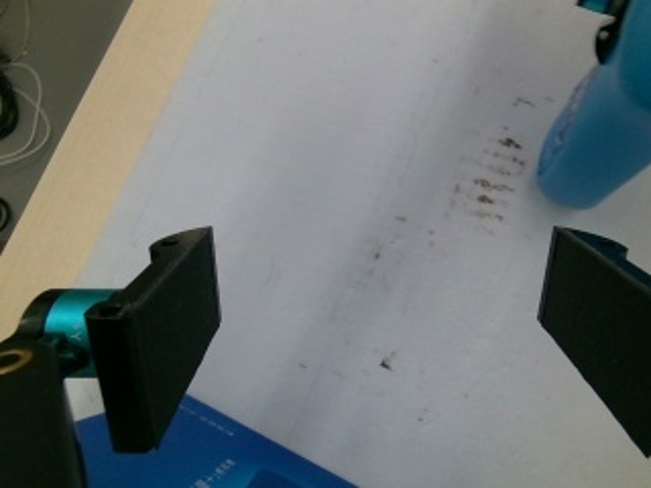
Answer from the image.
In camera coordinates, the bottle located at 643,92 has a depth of 15.7 cm.
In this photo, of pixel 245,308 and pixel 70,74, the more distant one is pixel 70,74.
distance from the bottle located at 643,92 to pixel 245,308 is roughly 26.6 cm
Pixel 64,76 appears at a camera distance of 119.2 cm.
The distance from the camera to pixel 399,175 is 32.2 cm.
